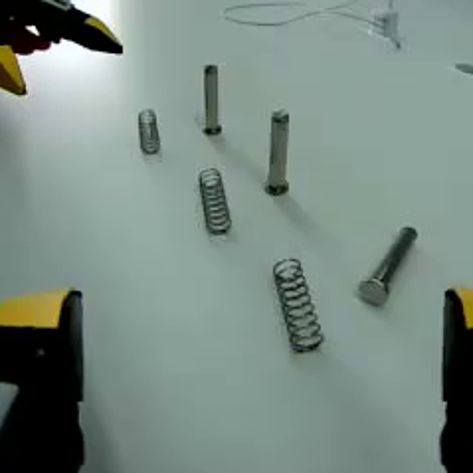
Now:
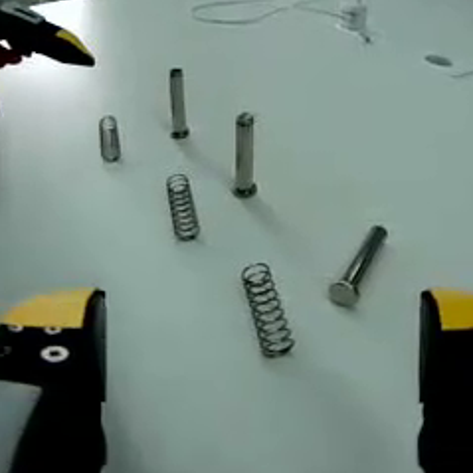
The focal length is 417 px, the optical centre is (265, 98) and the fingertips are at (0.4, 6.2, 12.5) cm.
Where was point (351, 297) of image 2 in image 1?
[381, 295]
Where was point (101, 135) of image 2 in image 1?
[140, 127]
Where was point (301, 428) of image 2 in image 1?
[325, 423]
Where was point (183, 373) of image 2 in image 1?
[208, 366]
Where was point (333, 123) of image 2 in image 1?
[363, 125]
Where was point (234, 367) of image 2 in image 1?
[259, 362]
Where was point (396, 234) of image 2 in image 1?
[423, 235]
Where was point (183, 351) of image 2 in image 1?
[209, 344]
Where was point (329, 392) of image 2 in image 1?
[352, 389]
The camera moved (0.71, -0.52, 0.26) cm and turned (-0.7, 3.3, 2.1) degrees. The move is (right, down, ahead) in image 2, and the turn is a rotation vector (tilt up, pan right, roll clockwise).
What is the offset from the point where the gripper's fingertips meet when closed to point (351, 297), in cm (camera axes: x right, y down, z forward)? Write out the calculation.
Same point in image 1: (381, 295)
Lens distortion: too large to triangulate
Depth by eye ≈ 19.4 cm
Right of the camera ≈ 4.4 cm
Down from the camera ≈ 10.3 cm
Offset = (right, down, depth) - fingertips = (4.4, 10.3, 19.4) - (0.4, 6.2, 12.5) = (4.0, 4.1, 6.9) cm
If I closed now, would that point be between the fingertips? no
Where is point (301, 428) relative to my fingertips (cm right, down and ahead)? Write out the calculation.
Same point in image 1: (325, 423)
Lens distortion: too large to triangulate
Depth by eye ≈ 13.4 cm
Right of the camera ≈ 1.5 cm
Down from the camera ≈ 13.9 cm
Offset = (right, down, depth) - fingertips = (1.5, 13.9, 13.4) - (0.4, 6.2, 12.5) = (1.1, 7.7, 0.9) cm
If I closed now, would that point be between the fingertips? no
